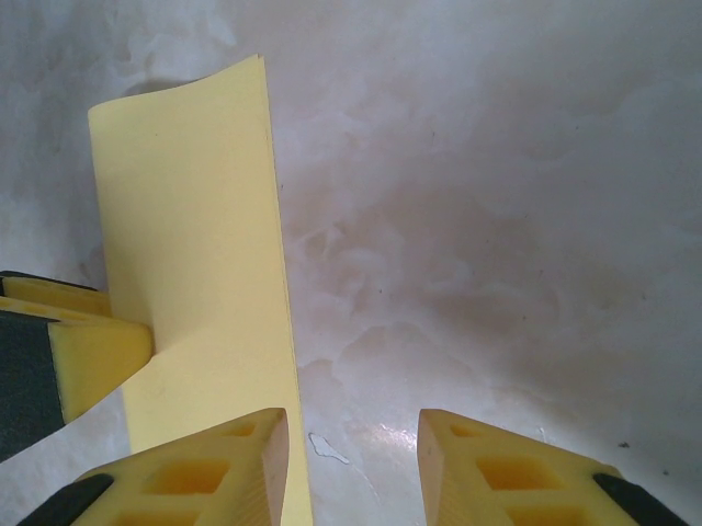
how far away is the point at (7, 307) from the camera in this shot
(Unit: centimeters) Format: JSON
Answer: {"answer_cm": 14.5}
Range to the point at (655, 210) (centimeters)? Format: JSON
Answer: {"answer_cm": 8.5}
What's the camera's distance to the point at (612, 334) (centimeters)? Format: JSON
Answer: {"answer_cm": 9.1}
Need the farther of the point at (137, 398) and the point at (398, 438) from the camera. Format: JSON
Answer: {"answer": "point at (137, 398)"}
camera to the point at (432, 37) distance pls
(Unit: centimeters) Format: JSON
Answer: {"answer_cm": 10.8}
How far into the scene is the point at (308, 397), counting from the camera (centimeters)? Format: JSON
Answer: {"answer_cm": 14.5}
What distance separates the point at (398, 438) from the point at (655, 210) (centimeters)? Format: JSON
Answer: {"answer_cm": 8.7}
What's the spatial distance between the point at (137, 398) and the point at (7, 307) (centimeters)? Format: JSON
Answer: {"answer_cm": 8.5}
